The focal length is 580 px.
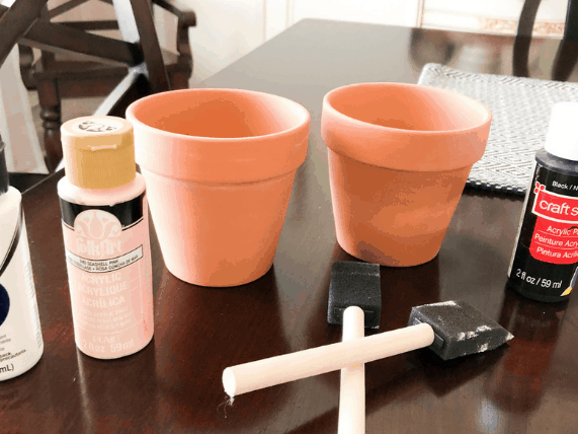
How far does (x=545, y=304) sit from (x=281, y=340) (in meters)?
0.21

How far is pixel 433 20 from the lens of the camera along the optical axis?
2.42 m

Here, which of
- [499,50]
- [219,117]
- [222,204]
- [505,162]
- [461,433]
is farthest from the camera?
[499,50]

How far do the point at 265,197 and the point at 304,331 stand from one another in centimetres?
10

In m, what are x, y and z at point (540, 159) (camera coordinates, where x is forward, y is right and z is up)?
(0.41, 0.18, 0.04)

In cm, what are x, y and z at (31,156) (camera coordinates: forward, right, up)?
(201, -89, 21)

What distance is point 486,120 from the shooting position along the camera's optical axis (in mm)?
444

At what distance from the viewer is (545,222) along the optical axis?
0.41 m

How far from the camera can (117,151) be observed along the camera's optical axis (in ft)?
1.02

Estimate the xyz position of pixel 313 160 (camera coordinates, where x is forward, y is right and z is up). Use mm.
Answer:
(671, 28, 64)

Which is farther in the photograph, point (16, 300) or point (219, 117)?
point (219, 117)

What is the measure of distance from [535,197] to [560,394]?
140 mm

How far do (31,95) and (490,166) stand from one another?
209 cm

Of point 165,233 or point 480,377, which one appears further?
point 165,233

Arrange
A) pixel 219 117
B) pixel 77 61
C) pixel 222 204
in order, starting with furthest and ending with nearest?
pixel 77 61 → pixel 219 117 → pixel 222 204

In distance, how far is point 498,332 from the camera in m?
0.38

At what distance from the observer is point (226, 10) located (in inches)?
105

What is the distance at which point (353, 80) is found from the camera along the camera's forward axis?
0.94m

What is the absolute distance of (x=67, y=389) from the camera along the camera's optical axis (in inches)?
13.0

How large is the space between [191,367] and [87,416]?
0.22 ft

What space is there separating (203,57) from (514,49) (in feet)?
6.02

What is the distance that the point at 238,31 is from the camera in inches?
106

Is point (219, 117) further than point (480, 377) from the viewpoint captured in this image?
Yes
